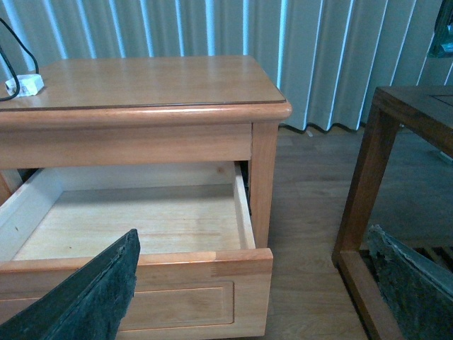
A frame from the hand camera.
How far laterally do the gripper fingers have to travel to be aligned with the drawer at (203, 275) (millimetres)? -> left: 32
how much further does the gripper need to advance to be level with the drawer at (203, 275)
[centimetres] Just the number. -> 11.7
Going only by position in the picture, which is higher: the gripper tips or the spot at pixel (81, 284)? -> the gripper tips
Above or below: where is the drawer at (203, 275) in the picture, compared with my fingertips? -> below
